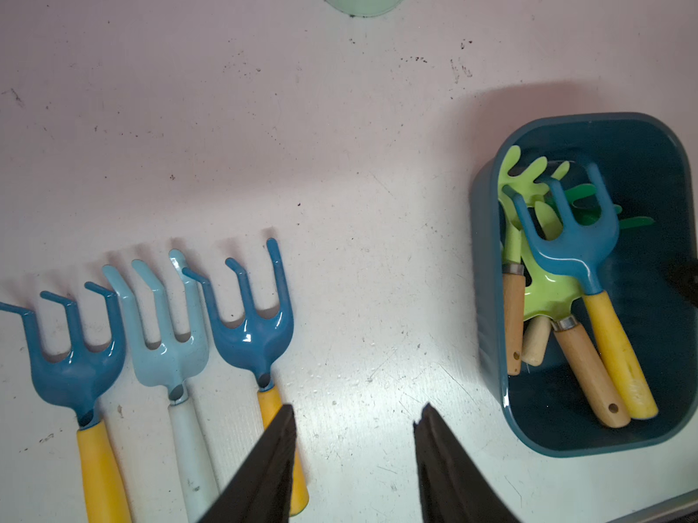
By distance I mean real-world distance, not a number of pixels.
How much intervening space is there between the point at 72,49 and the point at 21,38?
0.126 feet

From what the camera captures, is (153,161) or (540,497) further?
(540,497)

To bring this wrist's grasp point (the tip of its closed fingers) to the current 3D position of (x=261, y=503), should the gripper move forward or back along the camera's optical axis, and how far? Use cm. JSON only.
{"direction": "back", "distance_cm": 3.2}

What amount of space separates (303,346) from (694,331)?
323 mm

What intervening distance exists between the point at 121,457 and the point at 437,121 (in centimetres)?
39.7

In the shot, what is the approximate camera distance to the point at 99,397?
253 millimetres

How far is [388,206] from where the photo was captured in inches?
10.72

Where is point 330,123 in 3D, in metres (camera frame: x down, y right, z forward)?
(-0.118, -0.016, 0.266)

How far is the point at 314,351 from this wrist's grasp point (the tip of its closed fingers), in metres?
0.178

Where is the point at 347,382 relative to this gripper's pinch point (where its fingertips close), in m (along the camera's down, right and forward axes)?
(0.055, -0.003, 0.175)

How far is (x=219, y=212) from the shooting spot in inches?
10.19

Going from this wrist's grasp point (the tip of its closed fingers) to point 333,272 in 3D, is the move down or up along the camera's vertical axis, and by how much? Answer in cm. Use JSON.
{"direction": "up", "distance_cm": 4.0}

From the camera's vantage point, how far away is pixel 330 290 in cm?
26.8

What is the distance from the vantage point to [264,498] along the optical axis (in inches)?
2.57

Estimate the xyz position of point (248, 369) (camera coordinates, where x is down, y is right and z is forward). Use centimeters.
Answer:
(8.5, -8.5, 25.1)

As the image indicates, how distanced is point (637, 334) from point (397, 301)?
0.226 meters

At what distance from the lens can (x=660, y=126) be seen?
0.223m

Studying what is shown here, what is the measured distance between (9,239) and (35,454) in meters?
0.168

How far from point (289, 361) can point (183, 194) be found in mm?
166

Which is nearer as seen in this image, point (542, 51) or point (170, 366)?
point (170, 366)

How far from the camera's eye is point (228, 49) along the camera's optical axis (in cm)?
25.7

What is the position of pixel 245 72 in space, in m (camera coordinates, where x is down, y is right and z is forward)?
(-0.157, -0.092, 0.259)

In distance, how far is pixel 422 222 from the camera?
27.6cm

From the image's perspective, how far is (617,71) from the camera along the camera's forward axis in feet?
0.956

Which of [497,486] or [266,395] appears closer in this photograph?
[266,395]
